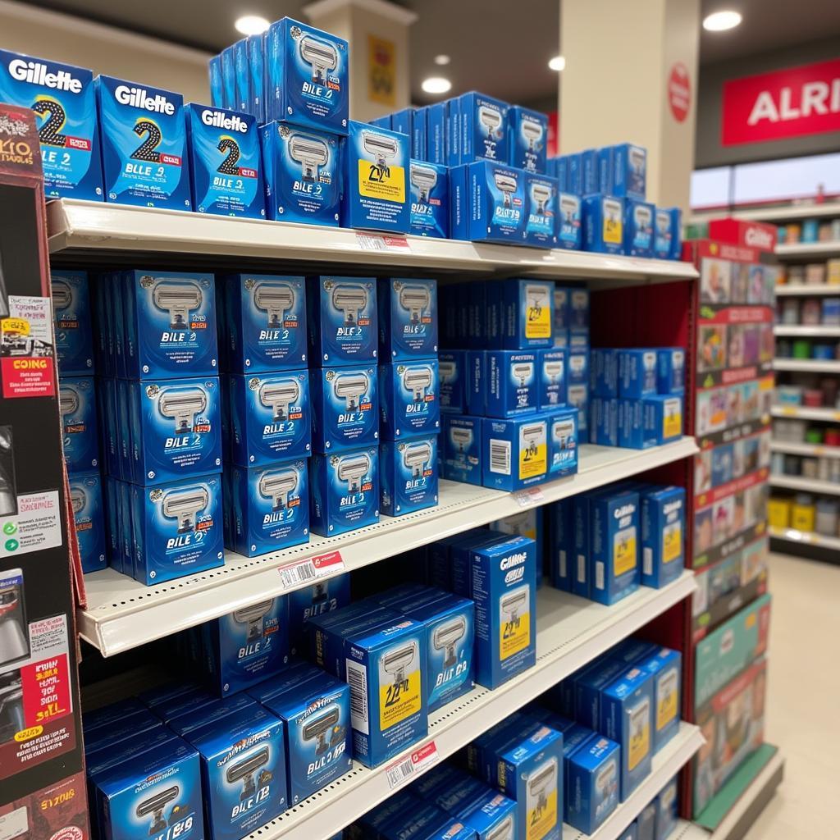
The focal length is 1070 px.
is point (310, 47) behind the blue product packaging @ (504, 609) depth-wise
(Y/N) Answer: N.
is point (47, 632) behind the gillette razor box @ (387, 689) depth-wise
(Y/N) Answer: N.
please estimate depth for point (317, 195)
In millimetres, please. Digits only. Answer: 880
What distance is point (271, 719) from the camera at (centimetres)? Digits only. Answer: 88.2
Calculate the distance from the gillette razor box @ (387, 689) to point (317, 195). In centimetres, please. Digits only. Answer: 42.9
